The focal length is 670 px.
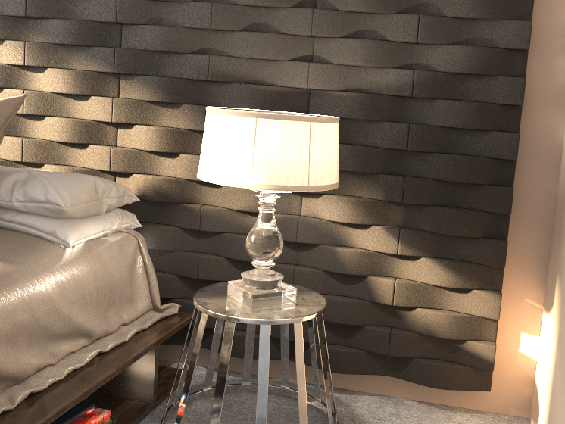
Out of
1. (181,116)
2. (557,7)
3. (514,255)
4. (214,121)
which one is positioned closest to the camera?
(214,121)

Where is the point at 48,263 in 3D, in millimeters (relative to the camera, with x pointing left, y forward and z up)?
(737, 2205, -162)

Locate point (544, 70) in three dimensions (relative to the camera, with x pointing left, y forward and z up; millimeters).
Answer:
(-961, 2344, 517)

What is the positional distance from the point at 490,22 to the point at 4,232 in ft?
6.08

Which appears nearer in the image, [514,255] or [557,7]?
[557,7]

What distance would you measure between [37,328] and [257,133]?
2.84ft

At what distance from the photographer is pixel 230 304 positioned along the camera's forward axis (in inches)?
86.7

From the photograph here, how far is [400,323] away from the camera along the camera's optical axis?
258 cm

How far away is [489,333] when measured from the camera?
2488 millimetres

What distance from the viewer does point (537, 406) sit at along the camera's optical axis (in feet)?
7.65

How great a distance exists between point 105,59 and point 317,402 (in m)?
1.58

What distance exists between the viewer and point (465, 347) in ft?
8.22

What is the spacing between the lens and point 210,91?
2668 mm

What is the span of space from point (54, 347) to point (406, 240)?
49.2 inches

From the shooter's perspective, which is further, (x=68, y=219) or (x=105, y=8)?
(x=105, y=8)

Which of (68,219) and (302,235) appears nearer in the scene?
(68,219)

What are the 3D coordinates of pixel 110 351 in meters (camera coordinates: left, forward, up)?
(0.57, 2.33, -0.47)

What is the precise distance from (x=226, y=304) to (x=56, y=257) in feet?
1.90

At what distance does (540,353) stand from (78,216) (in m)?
1.74

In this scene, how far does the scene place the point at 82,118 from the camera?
2831mm

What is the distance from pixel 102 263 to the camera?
241 centimetres

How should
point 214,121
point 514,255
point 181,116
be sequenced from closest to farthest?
point 214,121
point 514,255
point 181,116

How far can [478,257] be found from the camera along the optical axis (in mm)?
2439
